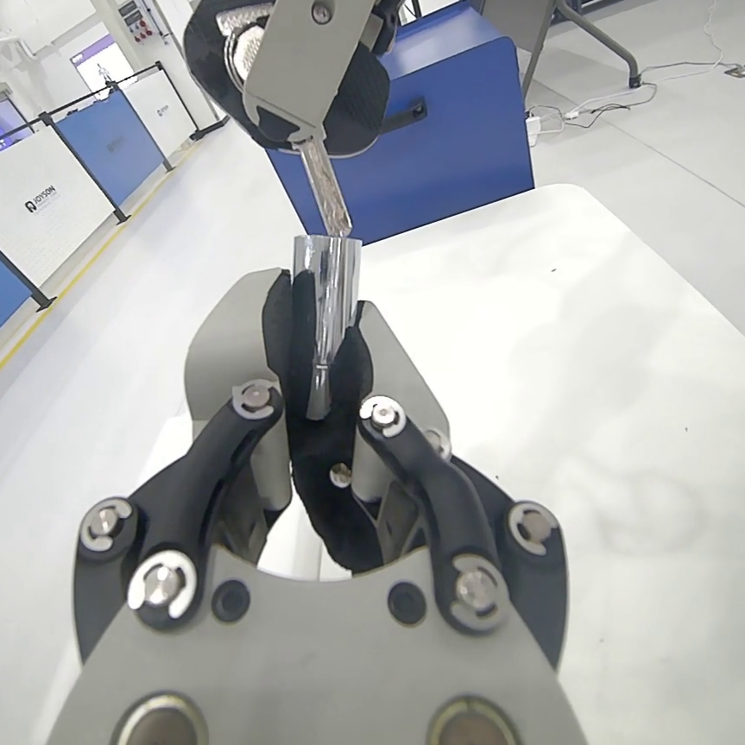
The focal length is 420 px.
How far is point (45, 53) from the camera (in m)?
5.366
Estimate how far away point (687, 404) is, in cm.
30.8
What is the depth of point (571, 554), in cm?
26.7
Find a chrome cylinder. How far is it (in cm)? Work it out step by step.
Position in the image: (333, 261)
Edges: (316, 419), (328, 235)
Span in the image = √((328 − 316)² + (419 − 235)²) = 184 px
True span ≈ 5.1 cm
Depth = focal length × true span / span in the image = 420 × 5.1 / 184 = 11.6 cm
